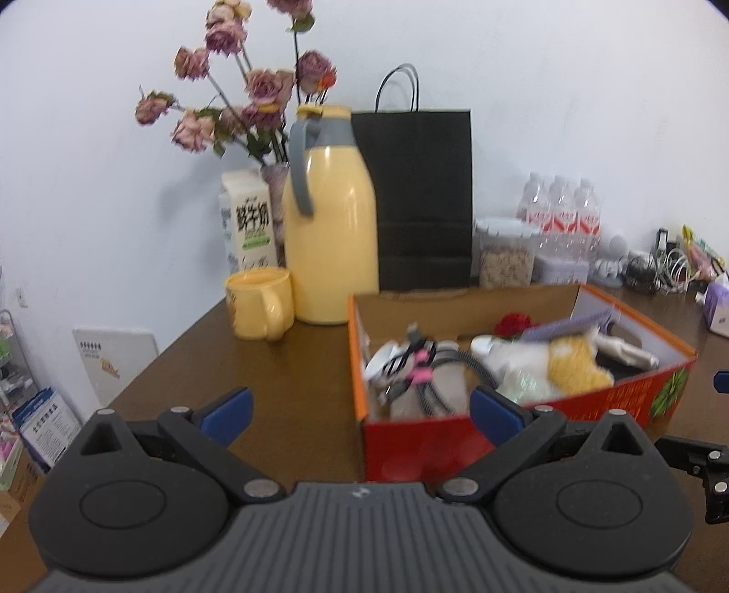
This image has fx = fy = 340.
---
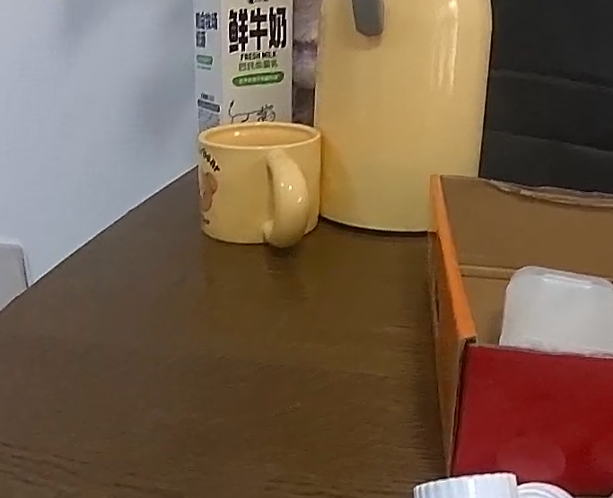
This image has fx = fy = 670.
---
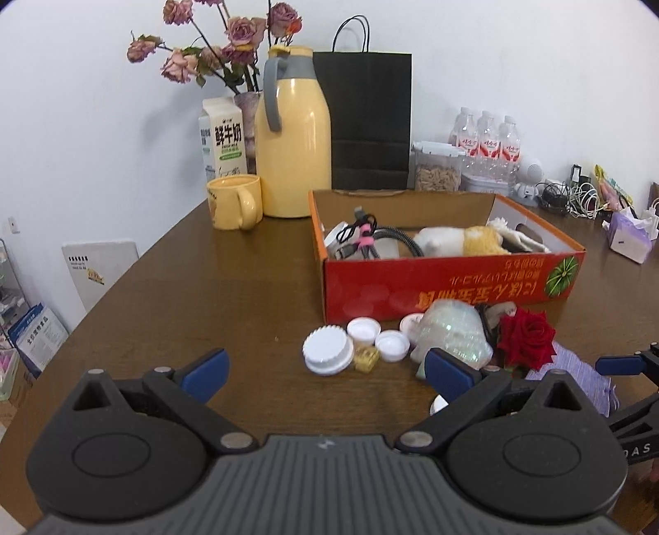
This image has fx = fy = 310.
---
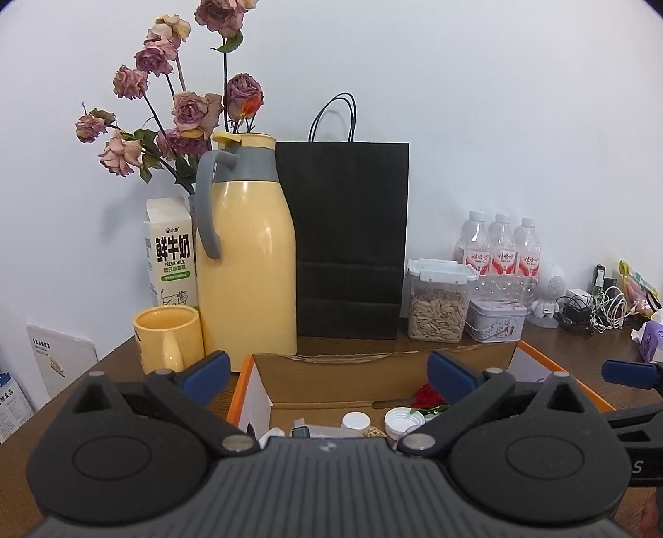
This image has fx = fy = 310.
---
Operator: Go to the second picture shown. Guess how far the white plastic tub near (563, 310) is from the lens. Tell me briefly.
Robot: It's roughly 319 mm from the lens.
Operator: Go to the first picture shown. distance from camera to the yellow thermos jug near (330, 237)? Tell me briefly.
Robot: Close to 452 mm.
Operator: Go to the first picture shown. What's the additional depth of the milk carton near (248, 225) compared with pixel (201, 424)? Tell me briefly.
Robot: About 438 mm further away.
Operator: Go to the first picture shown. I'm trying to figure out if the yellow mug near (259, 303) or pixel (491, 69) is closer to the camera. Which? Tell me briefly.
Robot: That's the yellow mug near (259, 303).
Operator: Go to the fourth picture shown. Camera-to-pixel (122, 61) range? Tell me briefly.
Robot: Depth: 523 mm.
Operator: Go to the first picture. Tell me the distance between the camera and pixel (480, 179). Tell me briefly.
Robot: Somewhere near 641 mm.
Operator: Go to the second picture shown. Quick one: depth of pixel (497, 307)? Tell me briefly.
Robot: 406 mm or so.
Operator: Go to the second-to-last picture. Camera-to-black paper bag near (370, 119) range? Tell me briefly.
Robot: Around 582 mm.
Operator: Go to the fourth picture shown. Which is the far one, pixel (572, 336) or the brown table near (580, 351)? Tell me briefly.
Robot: Pixel (572, 336) is deeper.
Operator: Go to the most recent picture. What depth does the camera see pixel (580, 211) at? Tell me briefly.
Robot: Roughly 557 mm from the viewpoint.
